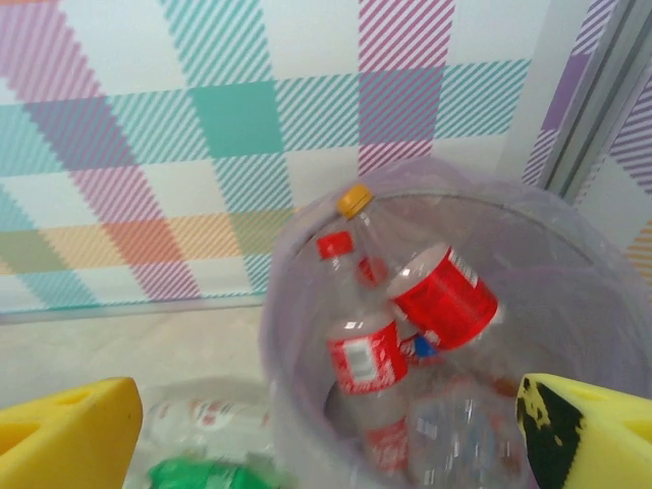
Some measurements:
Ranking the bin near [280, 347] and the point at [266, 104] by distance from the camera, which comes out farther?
the point at [266, 104]
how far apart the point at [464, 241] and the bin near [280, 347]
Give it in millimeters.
214 mm
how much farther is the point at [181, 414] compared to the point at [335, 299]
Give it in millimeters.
113 mm
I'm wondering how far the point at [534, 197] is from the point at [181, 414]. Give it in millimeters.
433 mm
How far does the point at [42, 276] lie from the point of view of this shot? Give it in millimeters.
612 mm
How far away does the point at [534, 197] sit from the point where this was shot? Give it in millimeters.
332 mm
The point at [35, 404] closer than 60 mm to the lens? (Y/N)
N
